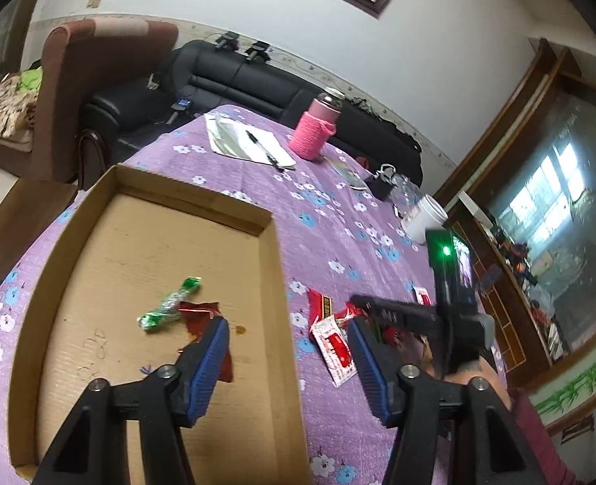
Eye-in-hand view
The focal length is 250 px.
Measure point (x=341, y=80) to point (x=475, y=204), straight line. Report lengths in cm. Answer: 118.3
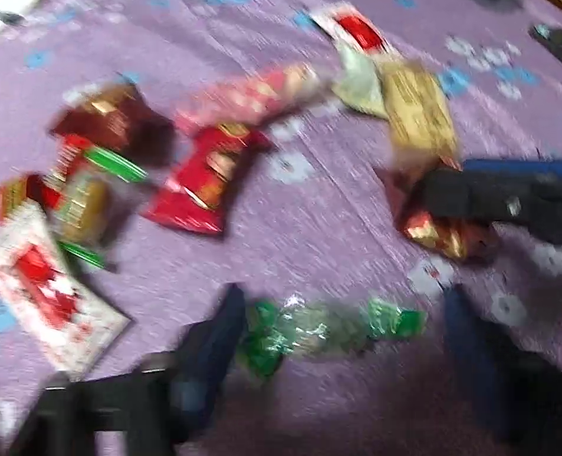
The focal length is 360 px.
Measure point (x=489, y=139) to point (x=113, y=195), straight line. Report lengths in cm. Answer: 20.3
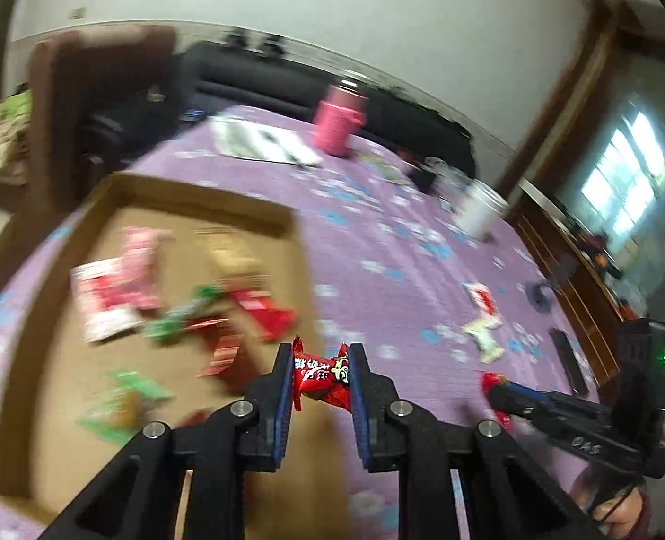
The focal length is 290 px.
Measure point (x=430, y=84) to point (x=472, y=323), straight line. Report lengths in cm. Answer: 168.2
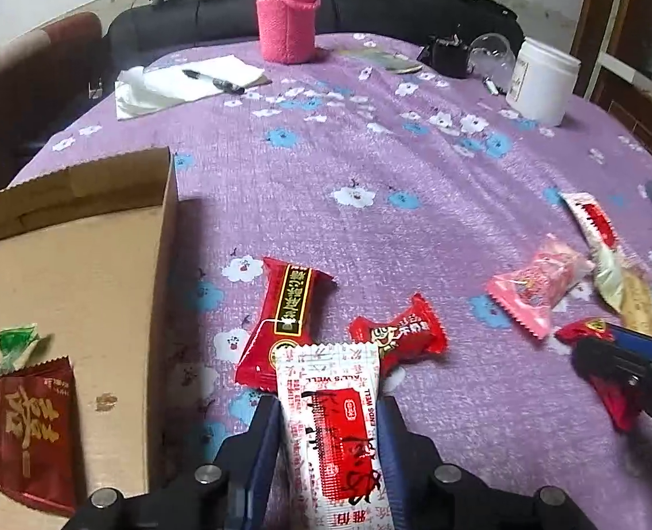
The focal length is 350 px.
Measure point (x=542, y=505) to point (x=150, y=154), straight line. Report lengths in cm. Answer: 23.9
